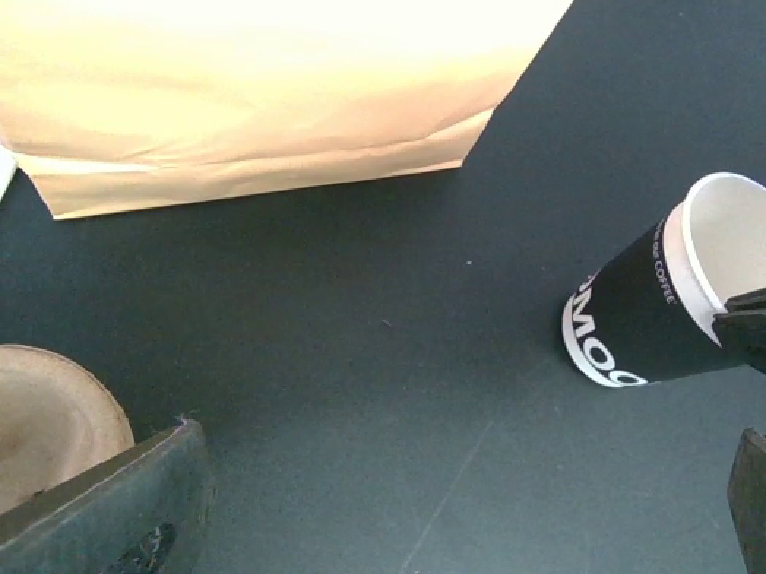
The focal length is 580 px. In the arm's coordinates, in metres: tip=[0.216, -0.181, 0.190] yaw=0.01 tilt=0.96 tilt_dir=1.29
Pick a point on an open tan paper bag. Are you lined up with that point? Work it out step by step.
Open tan paper bag: pixel (265, 44)
Going straight down, the gripper lands at: (315, 510)
Error right in the picture ≈ -0.050 m
Error up in the picture ≈ 0.130 m
Picture right, in the arm's axes = (cos(yaw), sin(yaw)) = (cos(0.01), sin(0.01)) = (1.000, 0.010)
Picture up, in the arm's axes = (-sin(yaw), cos(yaw)) = (-0.010, 1.000)
Move = error right × picture right + error up × picture up = -0.050 × (1.000, 0.010) + 0.130 × (-0.010, 1.000) = (-0.051, 0.130) m
New position = tip + move = (0.216, -0.181) + (-0.051, 0.130) = (0.165, -0.051) m
Distance to move = √((-0.051)² + 0.130²) = 0.140 m
Lined up (within 0.02 m)? 0.140 ≥ 0.02, so no
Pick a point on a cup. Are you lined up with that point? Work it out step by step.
Cup: pixel (658, 311)
Going straight down, the gripper lands at: (315, 510)
Error right in the picture ≈ 0.122 m
Error up in the picture ≈ 0.078 m
Picture right, in the arm's axes = (cos(yaw), sin(yaw)) = (cos(0.01), sin(0.01)) = (1.000, 0.010)
Picture up, in the arm's axes = (-sin(yaw), cos(yaw)) = (-0.010, 1.000)
Move = error right × picture right + error up × picture up = 0.122 × (1.000, 0.010) + 0.078 × (-0.010, 1.000) = (0.121, 0.079) m
New position = tip + move = (0.216, -0.181) + (0.121, 0.079) = (0.337, -0.102) m
Distance to move = √(0.121² + 0.079²) = 0.145 m
Lined up (within 0.02 m)? 0.145 ≥ 0.02, so no
